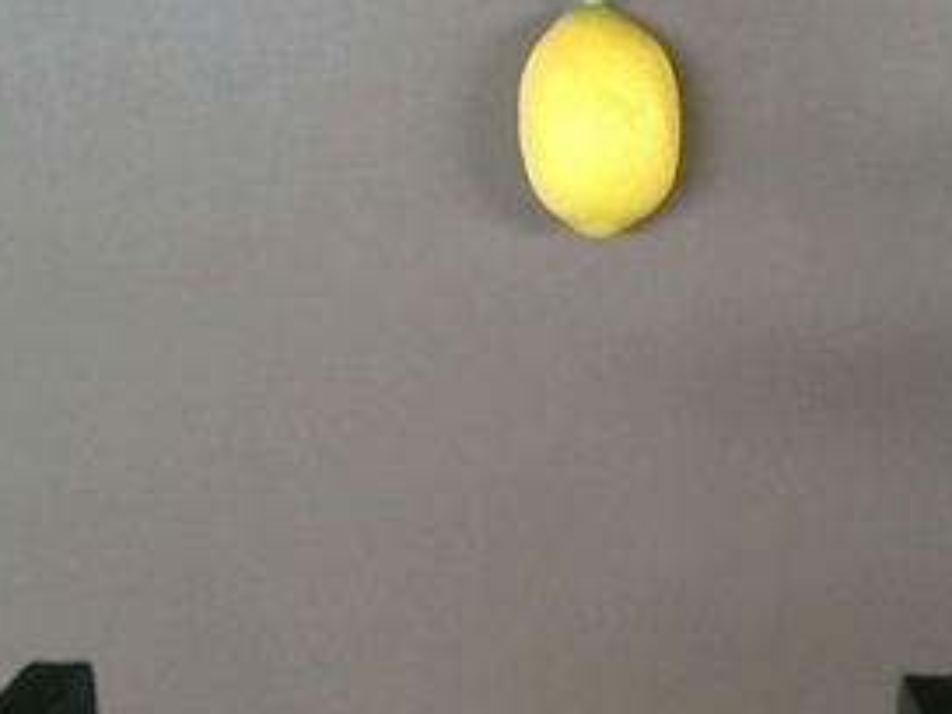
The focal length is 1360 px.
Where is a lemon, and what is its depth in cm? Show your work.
Position in the image: (600, 106)
Endpoints: (519, 115), (677, 115)
Size in the image = 677 − 519 = 158 px
Actual size ≈ 5.9 cm
Depth = focal length × actual size ÷ size in the image = 1360 × 5.9 ÷ 158 = 50.8 cm
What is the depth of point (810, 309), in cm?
57.4
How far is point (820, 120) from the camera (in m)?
0.563
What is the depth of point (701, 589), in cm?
59.0
